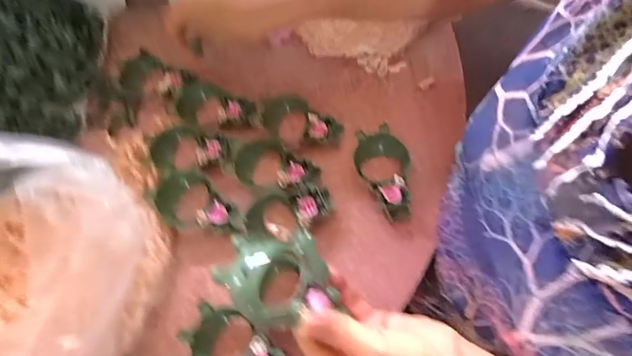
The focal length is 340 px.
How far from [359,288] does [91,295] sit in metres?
0.240

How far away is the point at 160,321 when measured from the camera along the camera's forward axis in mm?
325

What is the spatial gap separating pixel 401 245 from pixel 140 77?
38.0 cm

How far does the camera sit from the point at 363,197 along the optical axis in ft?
1.193

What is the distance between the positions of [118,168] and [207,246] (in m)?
0.142

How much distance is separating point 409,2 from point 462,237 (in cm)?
26.3

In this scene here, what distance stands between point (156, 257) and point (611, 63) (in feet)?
1.207

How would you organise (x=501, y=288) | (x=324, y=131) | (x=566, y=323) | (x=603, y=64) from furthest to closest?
(x=324, y=131) > (x=501, y=288) > (x=566, y=323) > (x=603, y=64)

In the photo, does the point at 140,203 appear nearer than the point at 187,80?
Yes

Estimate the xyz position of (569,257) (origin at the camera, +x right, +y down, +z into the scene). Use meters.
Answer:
(0.139, 0.043, 0.184)

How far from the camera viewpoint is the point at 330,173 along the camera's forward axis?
0.367 meters

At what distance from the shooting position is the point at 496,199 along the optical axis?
23.5 centimetres

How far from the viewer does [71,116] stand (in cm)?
42.5

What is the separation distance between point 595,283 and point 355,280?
7.84 inches

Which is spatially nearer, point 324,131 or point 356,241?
point 356,241

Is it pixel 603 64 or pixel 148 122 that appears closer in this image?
pixel 603 64

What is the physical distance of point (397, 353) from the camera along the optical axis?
0.216 metres

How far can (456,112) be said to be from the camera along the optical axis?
41.5 cm

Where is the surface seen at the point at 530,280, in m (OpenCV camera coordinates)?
(0.134, 0.064, 0.210)

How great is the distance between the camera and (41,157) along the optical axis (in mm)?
267

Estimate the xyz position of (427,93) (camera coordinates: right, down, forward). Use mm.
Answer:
(140, -106, 421)

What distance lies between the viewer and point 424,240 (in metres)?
0.340

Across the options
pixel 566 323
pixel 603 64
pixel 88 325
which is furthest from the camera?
pixel 88 325
